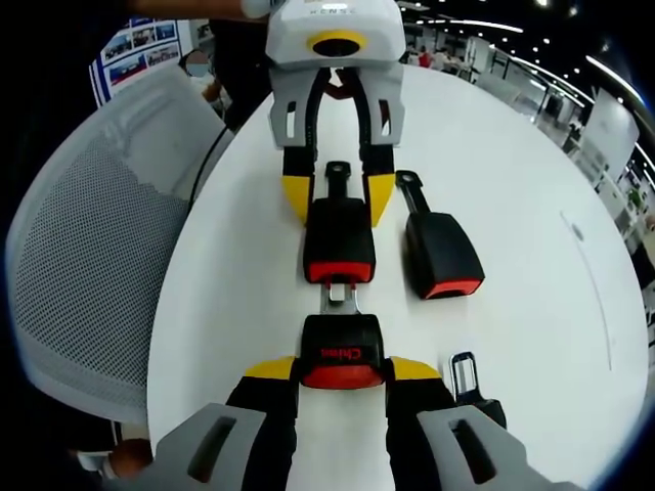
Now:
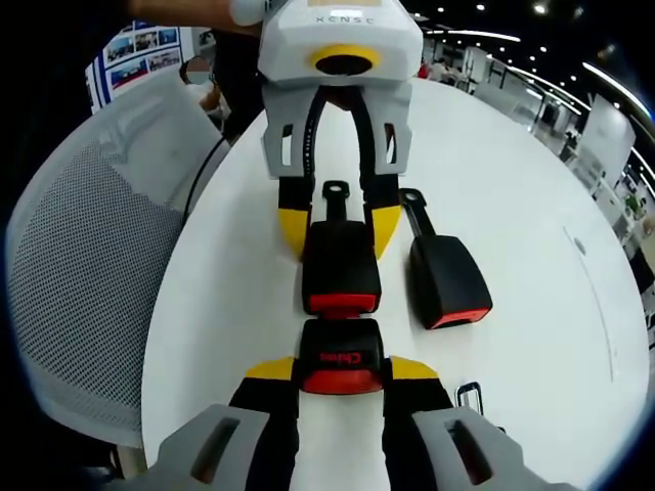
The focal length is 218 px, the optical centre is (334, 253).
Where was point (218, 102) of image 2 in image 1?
[218, 94]
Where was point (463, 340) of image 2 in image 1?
[456, 311]
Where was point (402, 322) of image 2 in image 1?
[398, 293]
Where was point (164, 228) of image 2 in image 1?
[170, 215]
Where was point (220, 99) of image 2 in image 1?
[221, 91]
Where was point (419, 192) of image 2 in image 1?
[415, 174]
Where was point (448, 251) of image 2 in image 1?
[442, 226]
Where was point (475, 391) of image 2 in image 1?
[469, 360]
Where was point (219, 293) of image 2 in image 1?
[225, 269]
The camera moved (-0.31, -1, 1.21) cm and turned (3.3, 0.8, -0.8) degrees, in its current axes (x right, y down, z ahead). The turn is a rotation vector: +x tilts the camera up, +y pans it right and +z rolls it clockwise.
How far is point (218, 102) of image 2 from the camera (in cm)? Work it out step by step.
In image 1: (218, 94)
Lens distortion: too large to triangulate
Depth ~ 116.5 cm
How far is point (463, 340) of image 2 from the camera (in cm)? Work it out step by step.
In image 1: (456, 311)
Lens distortion: too large to triangulate
Depth ~ 14.2 cm
